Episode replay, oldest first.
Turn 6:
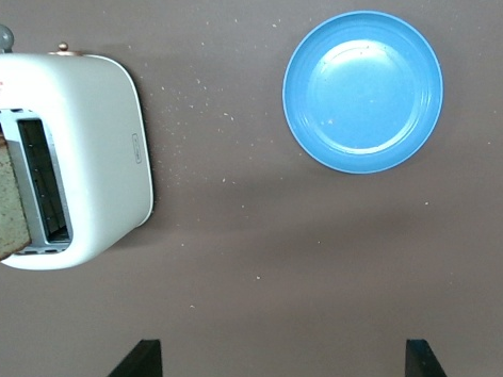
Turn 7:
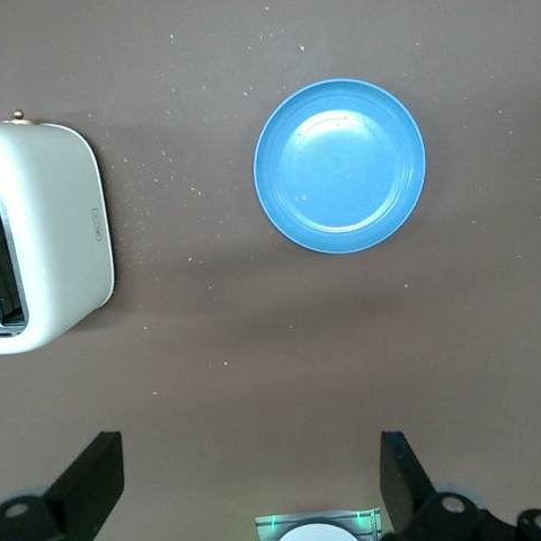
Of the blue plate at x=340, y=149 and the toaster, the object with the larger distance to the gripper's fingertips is the blue plate.
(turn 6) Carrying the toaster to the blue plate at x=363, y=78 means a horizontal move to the right in the frame.
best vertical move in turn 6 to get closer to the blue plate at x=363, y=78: up
